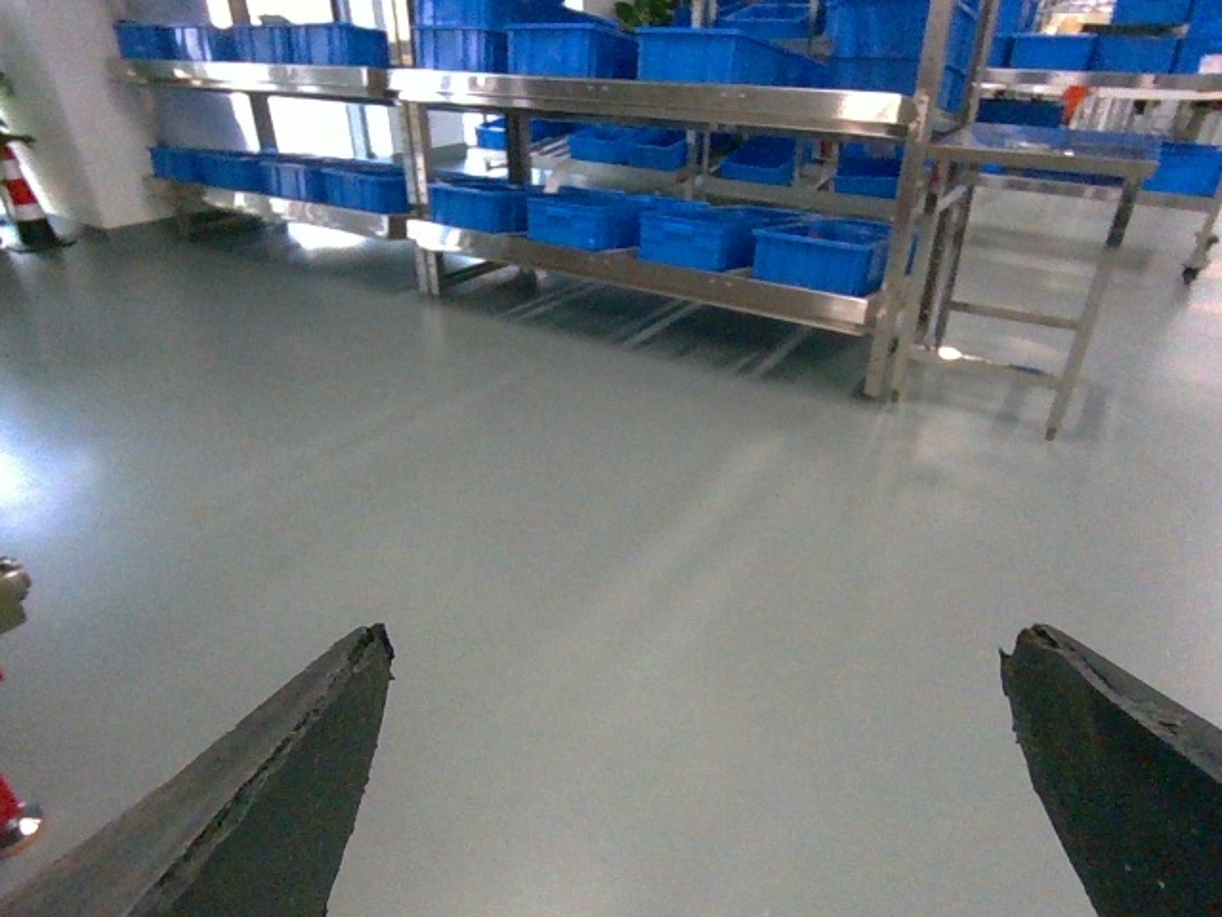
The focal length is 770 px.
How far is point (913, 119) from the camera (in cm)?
202.3
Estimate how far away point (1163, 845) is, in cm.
7.4
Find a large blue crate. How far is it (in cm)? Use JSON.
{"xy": [833, 256], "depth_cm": 222.6}
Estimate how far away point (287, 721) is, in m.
0.079
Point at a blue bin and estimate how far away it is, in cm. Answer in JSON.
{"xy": [443, 48], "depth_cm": 263.2}
